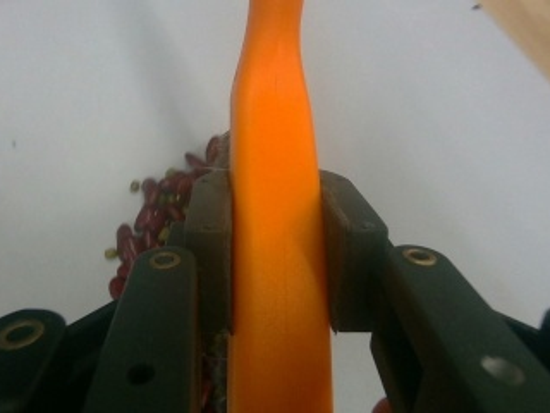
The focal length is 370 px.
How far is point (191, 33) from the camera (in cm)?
20.3
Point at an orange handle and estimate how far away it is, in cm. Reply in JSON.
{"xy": [281, 338], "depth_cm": 8.2}
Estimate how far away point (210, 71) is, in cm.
19.5
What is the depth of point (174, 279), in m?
0.07
